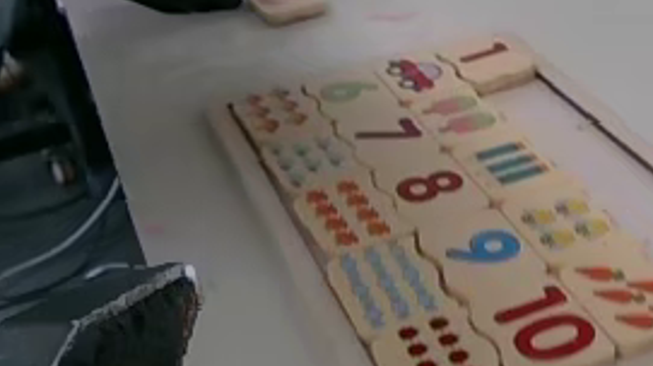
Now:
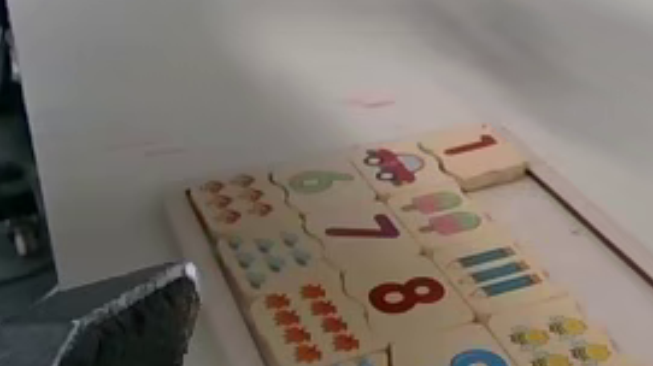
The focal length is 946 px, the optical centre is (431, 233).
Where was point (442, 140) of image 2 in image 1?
[458, 49]
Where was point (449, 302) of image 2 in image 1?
[467, 191]
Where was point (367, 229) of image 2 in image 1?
[392, 132]
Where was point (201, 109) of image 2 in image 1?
[235, 30]
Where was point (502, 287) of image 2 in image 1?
[514, 176]
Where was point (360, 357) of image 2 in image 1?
[391, 240]
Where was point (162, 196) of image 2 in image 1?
[207, 110]
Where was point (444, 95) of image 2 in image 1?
[459, 6]
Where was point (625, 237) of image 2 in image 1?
[625, 129]
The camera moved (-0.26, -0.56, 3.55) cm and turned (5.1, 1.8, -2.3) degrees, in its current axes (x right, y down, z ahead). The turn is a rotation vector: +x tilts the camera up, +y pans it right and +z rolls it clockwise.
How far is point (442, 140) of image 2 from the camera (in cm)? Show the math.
Same point in image 1: (458, 49)
Lens distortion: small
Corrected for the turn = (458, 49) rotated by (-5.1, -1.8, 2.3) degrees = (434, 136)
Shift in x = 434 - 442 = -8 px, too small to triangulate
Depth: about 34.7 cm
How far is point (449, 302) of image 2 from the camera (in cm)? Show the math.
Same point in image 1: (467, 191)
Lens distortion: small
Corrected for the turn = (467, 191) rotated by (-5.1, -1.8, 2.3) degrees = (437, 276)
Shift in y = 276 - 302 = -26 px
Pixels from centre = 276 - 233 = 43 px
Depth = (focal length * move down - pixels from centre * move ahead) / shift = (946 * (-0.56) - 43 * 3.55) / (-26) = (-529.76 - 152.65) / (-26) = -682.41 / (-26) = 26.2 cm
